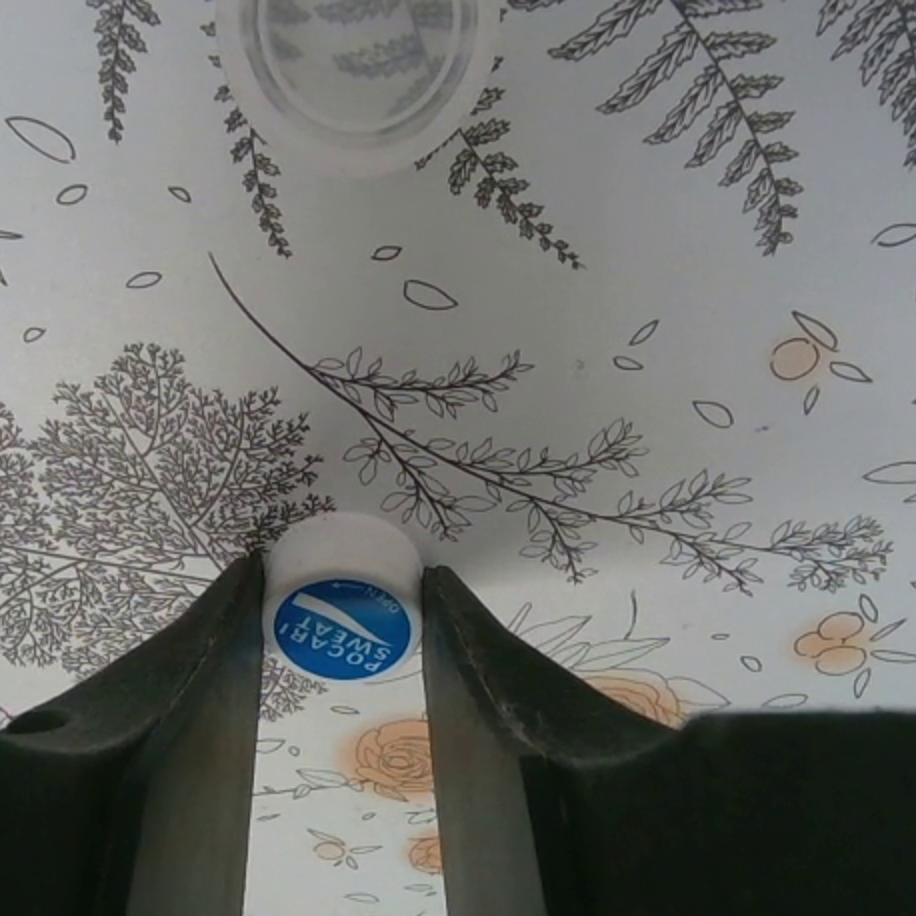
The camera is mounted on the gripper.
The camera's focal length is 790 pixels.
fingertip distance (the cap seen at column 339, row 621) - 1.0cm.
